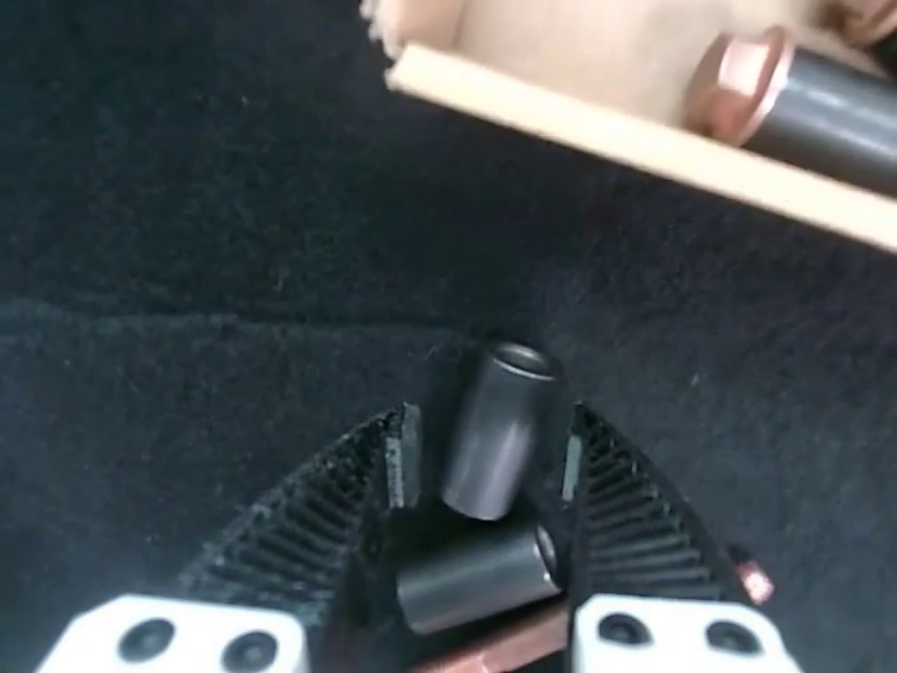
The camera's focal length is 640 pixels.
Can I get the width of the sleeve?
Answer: 1.8 cm
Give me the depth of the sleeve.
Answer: 13.2 cm
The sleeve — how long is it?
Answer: 3.8 cm
